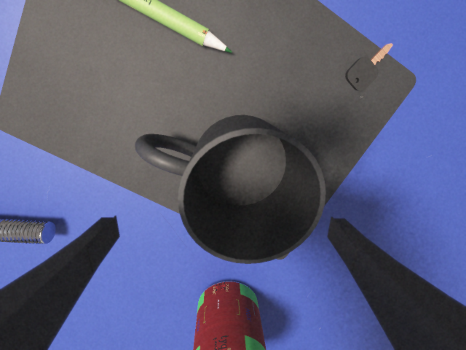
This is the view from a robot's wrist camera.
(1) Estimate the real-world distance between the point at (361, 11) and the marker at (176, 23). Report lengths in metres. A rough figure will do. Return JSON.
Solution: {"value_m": 0.14}
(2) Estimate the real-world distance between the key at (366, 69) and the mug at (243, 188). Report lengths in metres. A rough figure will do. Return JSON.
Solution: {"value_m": 0.14}
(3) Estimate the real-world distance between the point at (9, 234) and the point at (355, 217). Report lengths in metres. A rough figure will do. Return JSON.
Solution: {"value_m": 0.31}
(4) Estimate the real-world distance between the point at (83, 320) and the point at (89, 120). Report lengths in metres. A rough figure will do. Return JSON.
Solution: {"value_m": 0.22}
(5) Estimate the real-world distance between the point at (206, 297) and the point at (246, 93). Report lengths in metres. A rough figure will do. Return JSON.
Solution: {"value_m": 0.20}
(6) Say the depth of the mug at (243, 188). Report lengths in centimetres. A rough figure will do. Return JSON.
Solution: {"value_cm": 22}
